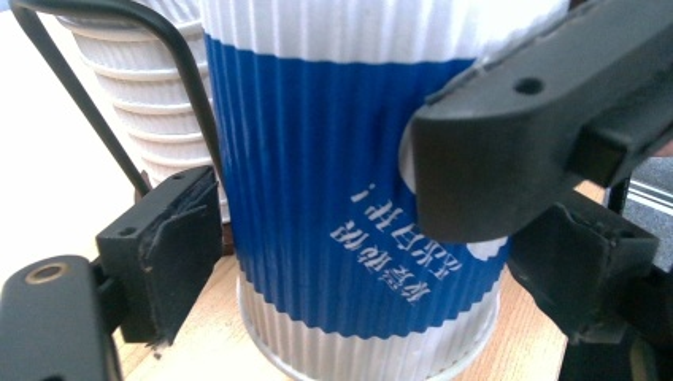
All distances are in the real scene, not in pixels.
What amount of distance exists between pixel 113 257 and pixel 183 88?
0.283 ft

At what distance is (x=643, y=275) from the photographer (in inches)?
2.60

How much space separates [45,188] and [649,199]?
1.31m

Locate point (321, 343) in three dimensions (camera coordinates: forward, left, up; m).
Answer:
(0.069, 0.003, -0.031)

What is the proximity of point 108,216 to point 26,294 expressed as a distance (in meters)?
0.18

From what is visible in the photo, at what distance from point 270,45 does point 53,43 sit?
14.3cm

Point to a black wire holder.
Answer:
(191, 76)

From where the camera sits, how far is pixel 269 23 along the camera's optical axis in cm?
4.4

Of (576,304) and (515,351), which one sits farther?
(515,351)

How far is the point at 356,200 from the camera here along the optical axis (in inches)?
2.27

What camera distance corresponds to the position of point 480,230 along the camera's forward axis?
0.156 feet

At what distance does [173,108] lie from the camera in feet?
0.45

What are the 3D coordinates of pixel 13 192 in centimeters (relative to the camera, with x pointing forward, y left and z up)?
(22.3, 21.1, -0.1)

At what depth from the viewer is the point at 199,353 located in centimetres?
15.8

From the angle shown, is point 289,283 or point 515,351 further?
point 515,351

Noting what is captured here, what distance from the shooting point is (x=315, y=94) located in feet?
0.15

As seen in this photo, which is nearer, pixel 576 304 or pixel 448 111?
pixel 448 111

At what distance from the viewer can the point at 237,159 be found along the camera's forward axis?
60 millimetres
